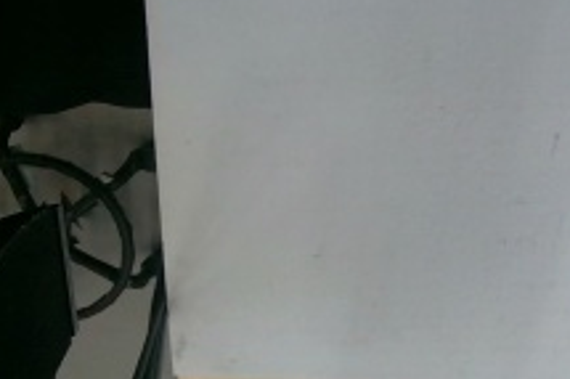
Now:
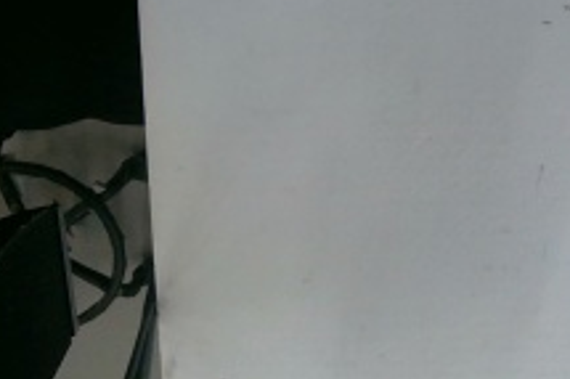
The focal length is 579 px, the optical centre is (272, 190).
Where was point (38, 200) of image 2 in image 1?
[46, 191]
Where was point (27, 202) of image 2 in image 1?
[35, 194]
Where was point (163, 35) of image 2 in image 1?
[168, 5]
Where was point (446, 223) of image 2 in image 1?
[459, 196]
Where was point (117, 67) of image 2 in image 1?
[123, 48]
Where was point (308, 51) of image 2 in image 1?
[317, 19]
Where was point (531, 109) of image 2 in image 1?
[546, 76]
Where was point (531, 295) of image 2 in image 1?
[547, 269]
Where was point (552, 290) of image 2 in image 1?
[568, 263]
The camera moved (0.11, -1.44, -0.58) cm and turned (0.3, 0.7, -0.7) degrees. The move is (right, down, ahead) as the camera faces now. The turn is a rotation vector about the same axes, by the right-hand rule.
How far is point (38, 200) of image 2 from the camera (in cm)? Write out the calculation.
Same point in image 1: (46, 191)
Lens distortion: small
Corrected for the turn = (46, 191) rotated by (-0.3, -0.7, 0.7) degrees = (38, 191)
Disparity in y = 191 - 200 = -9 px, too small to triangulate
Depth: about 111.1 cm
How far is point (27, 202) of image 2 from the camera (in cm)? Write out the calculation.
Same point in image 1: (35, 194)
Lens distortion: small
Corrected for the turn = (35, 194) rotated by (-0.3, -0.7, 0.7) degrees = (27, 194)
Disparity in y = 194 - 202 = -8 px, too small to triangulate
Depth: about 111.3 cm
